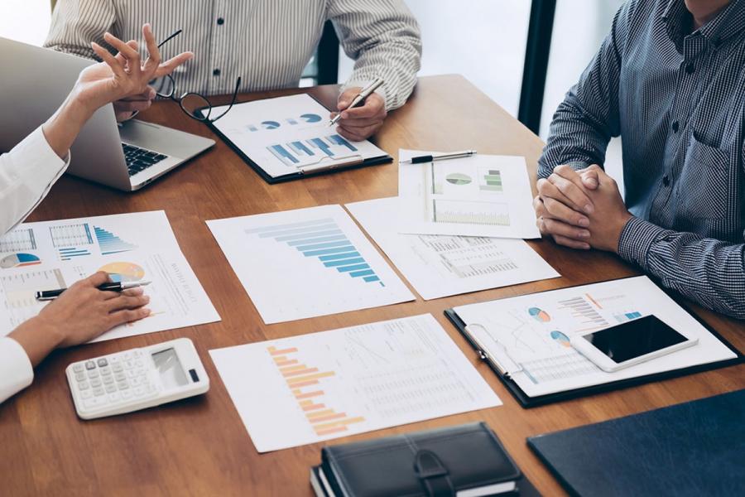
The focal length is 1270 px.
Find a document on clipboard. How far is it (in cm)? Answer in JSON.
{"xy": [568, 316], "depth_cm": 162.0}
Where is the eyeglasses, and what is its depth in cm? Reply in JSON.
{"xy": [189, 98], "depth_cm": 218.9}
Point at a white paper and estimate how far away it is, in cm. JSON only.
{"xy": [348, 381], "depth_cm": 147.7}
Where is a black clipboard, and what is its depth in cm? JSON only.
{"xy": [298, 173], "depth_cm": 192.0}
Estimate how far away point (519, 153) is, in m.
2.066
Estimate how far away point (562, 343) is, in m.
1.564
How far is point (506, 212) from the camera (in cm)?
186.3
